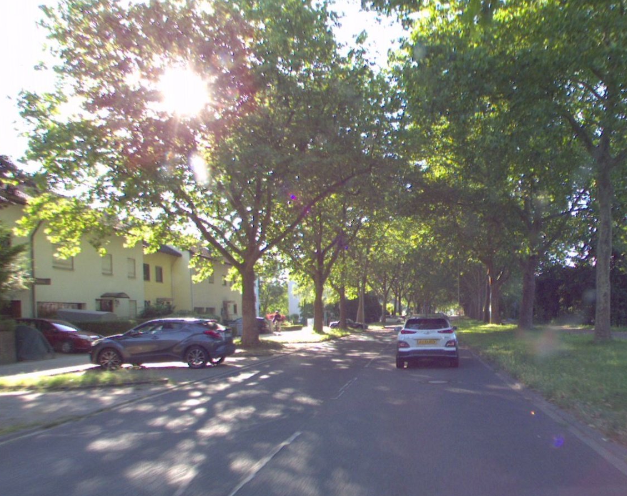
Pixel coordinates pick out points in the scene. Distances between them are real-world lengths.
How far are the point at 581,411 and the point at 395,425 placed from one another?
2.62 m

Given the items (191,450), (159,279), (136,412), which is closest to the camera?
(191,450)

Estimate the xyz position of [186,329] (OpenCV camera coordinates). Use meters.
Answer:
(-3.70, 2.51, 17.17)

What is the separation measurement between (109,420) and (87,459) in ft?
8.06

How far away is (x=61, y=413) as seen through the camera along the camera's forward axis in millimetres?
9601

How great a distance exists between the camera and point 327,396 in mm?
10238

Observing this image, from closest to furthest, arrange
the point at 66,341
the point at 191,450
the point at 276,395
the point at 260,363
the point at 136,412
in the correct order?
1. the point at 191,450
2. the point at 136,412
3. the point at 276,395
4. the point at 260,363
5. the point at 66,341

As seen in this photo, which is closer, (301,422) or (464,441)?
(464,441)

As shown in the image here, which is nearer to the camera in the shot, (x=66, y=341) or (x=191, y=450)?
(x=191, y=450)

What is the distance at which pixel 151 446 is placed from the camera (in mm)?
6767

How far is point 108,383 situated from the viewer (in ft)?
42.3

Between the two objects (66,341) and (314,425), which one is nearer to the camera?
(314,425)

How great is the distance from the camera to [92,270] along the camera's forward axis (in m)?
34.6

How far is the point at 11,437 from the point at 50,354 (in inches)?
759

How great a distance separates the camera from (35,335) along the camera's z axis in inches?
877

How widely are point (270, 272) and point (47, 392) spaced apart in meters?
19.0

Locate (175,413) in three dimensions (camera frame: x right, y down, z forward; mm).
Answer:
(-2149, 2673, 9006)

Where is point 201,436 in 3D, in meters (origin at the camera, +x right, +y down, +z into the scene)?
(-1.41, 2.44, 7.20)

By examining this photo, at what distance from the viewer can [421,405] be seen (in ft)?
28.4

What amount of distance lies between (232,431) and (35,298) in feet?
84.4

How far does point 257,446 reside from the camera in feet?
21.0

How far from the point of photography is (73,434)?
764 centimetres

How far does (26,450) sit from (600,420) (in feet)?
23.2
